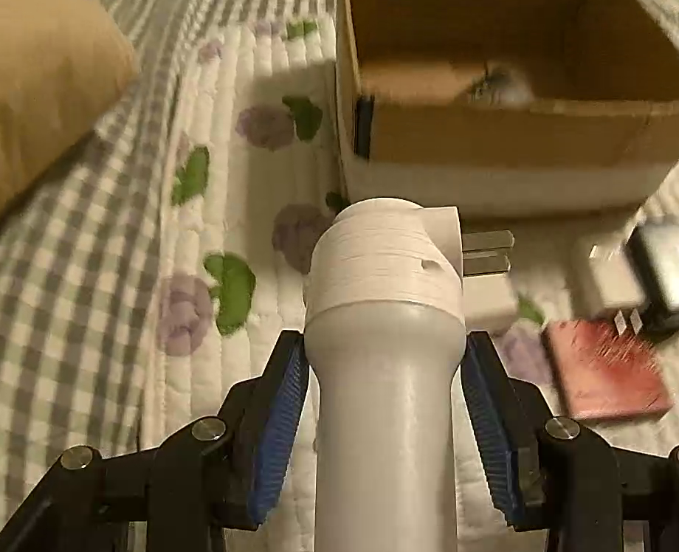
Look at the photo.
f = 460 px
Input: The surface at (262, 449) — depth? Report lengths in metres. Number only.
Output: 0.077
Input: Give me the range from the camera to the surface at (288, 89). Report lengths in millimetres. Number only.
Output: 327
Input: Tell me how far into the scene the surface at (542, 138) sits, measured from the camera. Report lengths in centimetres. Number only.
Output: 19.2
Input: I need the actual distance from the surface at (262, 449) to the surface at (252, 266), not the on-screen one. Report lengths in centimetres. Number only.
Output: 17.6
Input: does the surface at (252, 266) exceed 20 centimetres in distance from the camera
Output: Yes.
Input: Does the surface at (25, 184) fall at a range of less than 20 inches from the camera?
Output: Yes.
